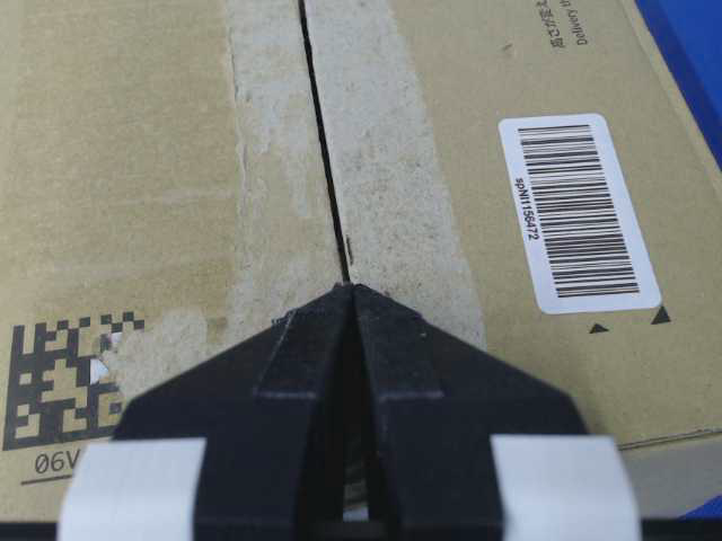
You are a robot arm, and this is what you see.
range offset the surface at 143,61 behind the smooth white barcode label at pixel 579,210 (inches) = 1.2
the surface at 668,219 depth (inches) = 7.1
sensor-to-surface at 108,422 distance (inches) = 6.4
